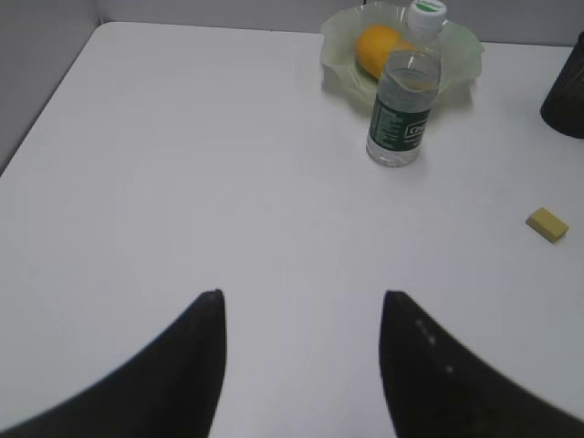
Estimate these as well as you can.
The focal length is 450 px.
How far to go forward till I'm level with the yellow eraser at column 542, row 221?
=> About 310mm
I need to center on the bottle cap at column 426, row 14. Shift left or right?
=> Right
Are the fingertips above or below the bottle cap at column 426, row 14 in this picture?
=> Below
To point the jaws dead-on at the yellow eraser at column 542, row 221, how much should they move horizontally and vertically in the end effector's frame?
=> 242mm right, 103mm down
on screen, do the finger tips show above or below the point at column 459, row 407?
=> Above
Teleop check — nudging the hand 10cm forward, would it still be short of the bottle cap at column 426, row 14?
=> Yes
